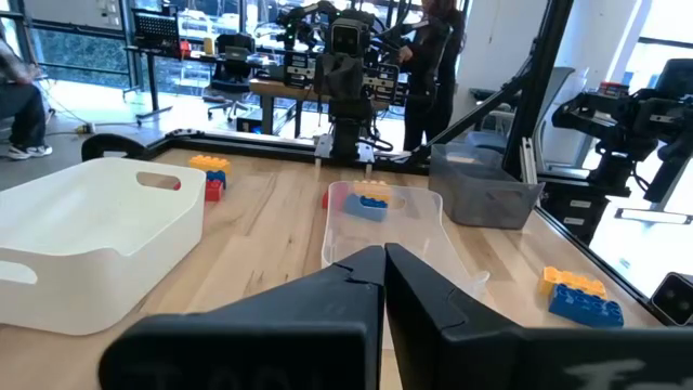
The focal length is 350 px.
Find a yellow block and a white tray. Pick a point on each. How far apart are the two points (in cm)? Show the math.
Yellow block: pixel (554, 277), depth ≈ 41.3 cm
White tray: pixel (100, 232), depth ≈ 40.2 cm
Difference in the image plane ≈ 53.5 cm
Depth difference = 41.3 − 40.2 = 1.1 cm
Distance = √(difference in the image plane² + depth difference²) = √(53.5² + 1.1²) = 53.5 cm
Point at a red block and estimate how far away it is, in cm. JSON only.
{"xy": [214, 187], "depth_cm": 53.7}
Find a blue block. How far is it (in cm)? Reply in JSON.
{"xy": [592, 312], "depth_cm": 35.9}
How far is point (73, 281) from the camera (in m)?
0.256
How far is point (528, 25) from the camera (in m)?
4.346
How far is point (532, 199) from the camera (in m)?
0.548
